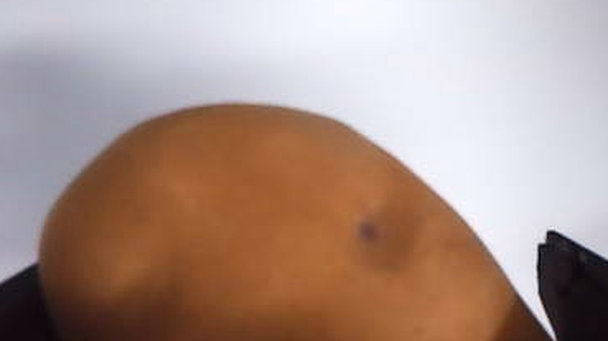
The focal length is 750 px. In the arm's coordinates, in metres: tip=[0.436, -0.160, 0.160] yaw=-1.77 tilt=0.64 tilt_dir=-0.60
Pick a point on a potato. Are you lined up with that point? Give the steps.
Potato: at (308, 312)
Where the gripper would land if lowered straight down: (320, 259)
Offset right in the image ≈ -0.012 m
Offset up in the image ≈ -0.007 m
Image right, in the arm's axes = (cos(yaw), sin(yaw)) = (cos(-1.77), sin(-1.77)) = (-0.198, -0.980)
Image up, in the arm's axes = (-sin(yaw), cos(yaw)) = (0.980, -0.198)
Move = offset right × image right + offset up × image up = -0.012 × (-0.198, -0.980) + (-0.007) × (0.980, -0.198) = (-0.004, 0.013) m
Target = tip + move = (0.436, -0.160) + (-0.004, 0.013) = (0.432, -0.147) m
Length of the move = √((-0.004)² + 0.013²) = 0.014 m
Lined up (within 0.02 m)? 0.014 < 0.02, so yes
